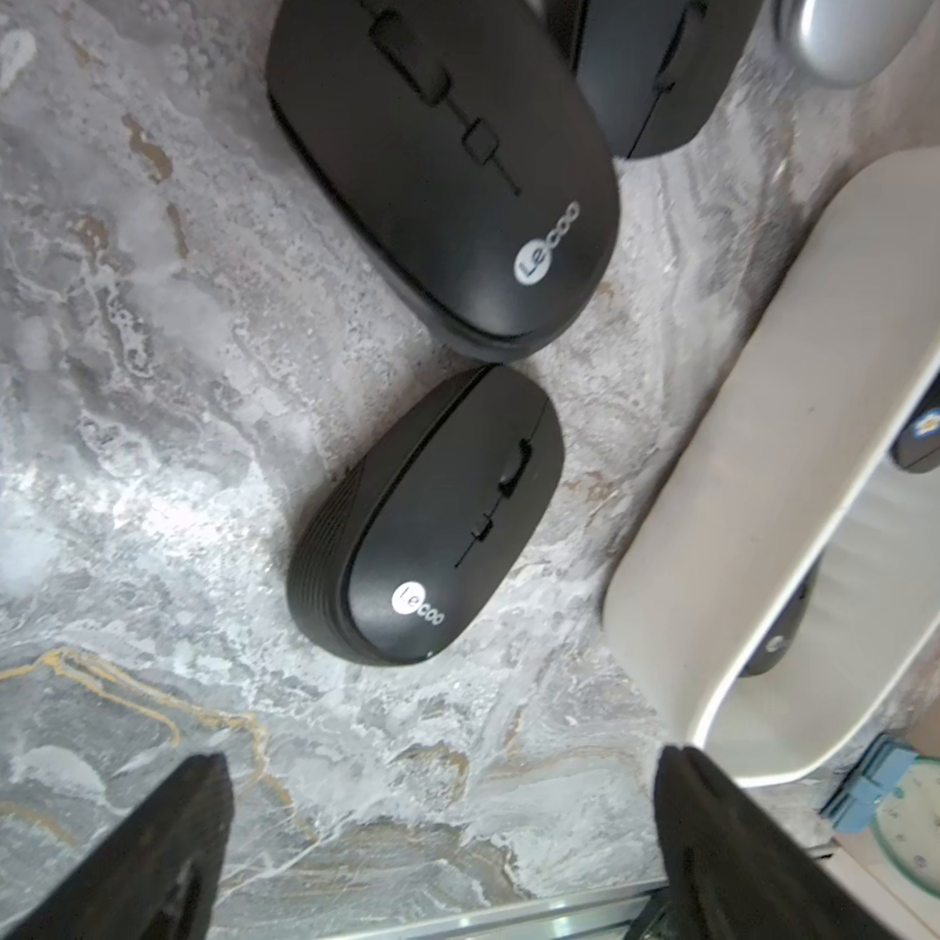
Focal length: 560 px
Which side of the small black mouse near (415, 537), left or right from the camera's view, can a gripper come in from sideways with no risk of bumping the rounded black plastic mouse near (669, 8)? left
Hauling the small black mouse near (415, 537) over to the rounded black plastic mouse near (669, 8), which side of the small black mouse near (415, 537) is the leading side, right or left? right
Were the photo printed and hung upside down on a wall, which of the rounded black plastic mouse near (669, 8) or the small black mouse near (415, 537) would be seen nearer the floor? the rounded black plastic mouse
